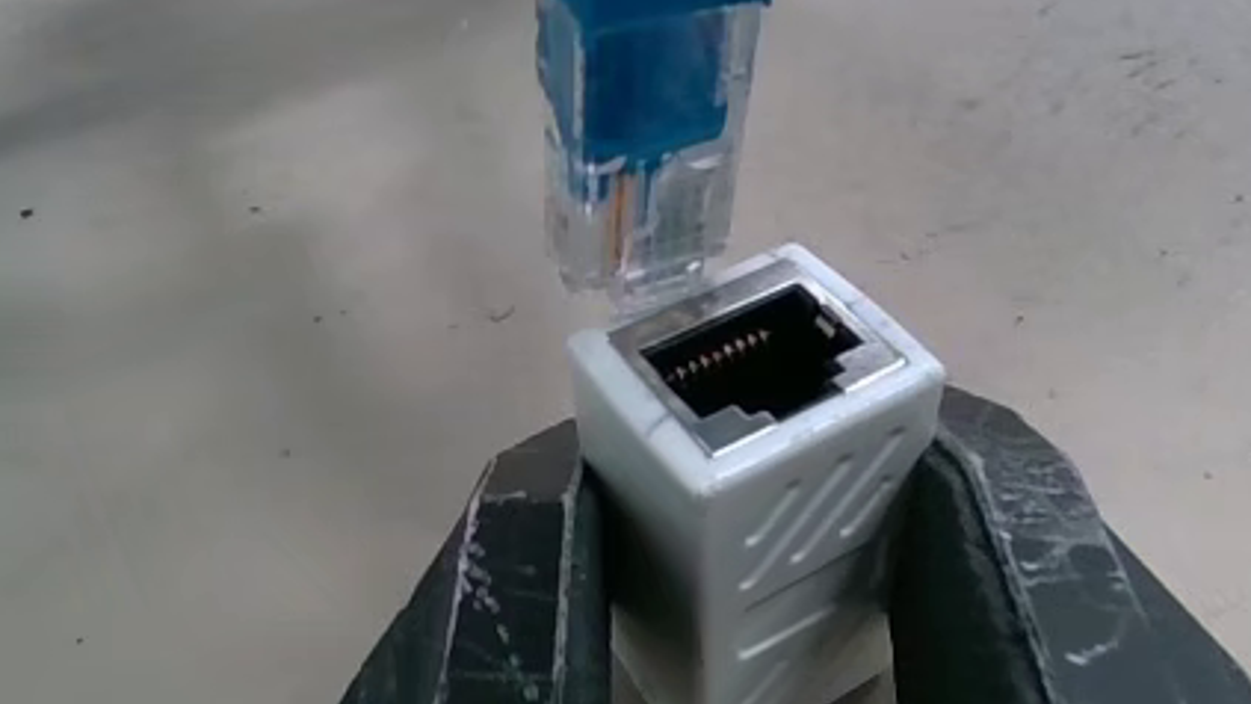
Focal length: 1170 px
Tell me if the white coupler near [755, 483] would slide into a 1.2 centimeters opening without touching the sides. True or false?
false
The white coupler near [755, 483] is how far from the camera, in centimeters? A rough figure will do.
around 7 centimeters
